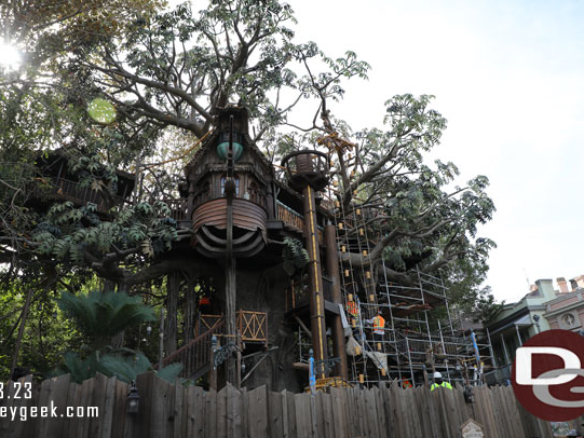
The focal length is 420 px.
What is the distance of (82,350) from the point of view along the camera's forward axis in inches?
473

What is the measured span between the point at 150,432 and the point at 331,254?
13.6 m

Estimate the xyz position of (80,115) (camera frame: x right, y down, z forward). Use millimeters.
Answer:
(-6139, -2991, 12209)

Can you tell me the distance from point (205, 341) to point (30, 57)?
9.62 meters

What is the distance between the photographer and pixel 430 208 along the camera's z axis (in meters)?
20.3

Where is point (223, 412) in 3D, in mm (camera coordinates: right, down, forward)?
(-893, 2543, 5555)

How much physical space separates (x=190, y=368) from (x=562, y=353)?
1013cm

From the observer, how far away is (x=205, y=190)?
1705 centimetres

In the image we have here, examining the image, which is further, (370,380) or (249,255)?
(370,380)

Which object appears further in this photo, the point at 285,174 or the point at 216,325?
the point at 285,174

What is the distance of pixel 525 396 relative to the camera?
8808 millimetres

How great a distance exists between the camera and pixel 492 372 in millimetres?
28751

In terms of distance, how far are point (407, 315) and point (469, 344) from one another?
5.48 metres

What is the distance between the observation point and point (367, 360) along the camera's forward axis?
18512mm

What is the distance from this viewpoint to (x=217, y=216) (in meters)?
15.4

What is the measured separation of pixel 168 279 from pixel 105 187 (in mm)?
4387

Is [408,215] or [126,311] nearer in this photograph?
[126,311]

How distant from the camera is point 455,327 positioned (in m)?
28.5

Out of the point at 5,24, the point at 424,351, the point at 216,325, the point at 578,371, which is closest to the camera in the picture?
the point at 578,371

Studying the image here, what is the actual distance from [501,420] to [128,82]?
2097 cm

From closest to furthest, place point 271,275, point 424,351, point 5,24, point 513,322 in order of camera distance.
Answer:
point 5,24 < point 271,275 < point 424,351 < point 513,322

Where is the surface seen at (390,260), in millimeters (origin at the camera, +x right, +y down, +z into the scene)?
(5121, 2168, 22256)

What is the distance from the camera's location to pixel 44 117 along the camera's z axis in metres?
10.8
